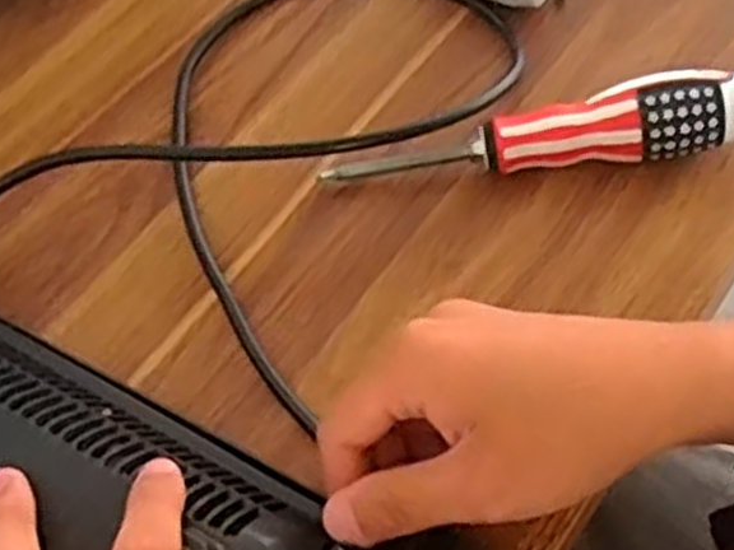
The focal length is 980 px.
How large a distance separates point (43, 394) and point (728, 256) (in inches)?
10.55

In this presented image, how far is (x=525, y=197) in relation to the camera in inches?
16.50

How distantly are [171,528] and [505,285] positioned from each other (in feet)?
0.553

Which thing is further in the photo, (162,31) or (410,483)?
(162,31)

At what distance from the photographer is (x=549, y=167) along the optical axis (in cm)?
41.9

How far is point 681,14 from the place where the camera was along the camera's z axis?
0.466 metres

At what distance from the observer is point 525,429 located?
291 millimetres

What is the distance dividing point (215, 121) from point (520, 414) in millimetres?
239

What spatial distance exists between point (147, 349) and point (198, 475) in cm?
9.0

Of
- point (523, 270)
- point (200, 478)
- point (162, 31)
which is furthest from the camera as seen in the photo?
point (162, 31)

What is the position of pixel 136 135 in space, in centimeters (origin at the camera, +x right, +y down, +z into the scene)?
(-10.6, -6.5, 46.3)

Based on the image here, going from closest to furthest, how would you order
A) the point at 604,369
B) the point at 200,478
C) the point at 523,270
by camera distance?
the point at 604,369 < the point at 200,478 < the point at 523,270

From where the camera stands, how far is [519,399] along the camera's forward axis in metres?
0.290

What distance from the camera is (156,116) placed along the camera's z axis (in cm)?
46.6

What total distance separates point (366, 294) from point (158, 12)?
0.212m

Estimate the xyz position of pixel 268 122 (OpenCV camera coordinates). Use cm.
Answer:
(-4.6, -7.2, 46.8)

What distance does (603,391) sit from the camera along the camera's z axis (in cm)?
28.7

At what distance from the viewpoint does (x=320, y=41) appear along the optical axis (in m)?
0.488

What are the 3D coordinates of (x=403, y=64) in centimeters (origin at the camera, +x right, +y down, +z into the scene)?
(1.8, -10.4, 48.2)

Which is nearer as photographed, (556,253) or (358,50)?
(556,253)

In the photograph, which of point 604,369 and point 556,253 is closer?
point 604,369

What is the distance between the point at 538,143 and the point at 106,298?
0.637 feet

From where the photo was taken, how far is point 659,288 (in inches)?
15.23
